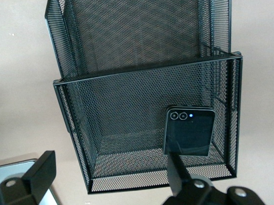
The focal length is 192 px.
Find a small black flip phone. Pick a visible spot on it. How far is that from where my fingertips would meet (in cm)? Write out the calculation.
Where the fingertips would meet: at (113, 156), depth ~ 16.4 cm
Small black flip phone: at (189, 131), depth ~ 29.0 cm
Forward = object depth - fingertip depth = 29.0 - 16.4 = 12.6 cm
Right of the fingertips ~ 10.7 cm
Down from the fingertips ~ 0.7 cm
Distance = sqrt(forward**2 + right**2 + down**2) = sqrt(12.6**2 + 10.7**2 + 0.7**2) = 16.5 cm
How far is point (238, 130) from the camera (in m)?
0.278
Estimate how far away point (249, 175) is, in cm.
49.8
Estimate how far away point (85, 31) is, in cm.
38.0
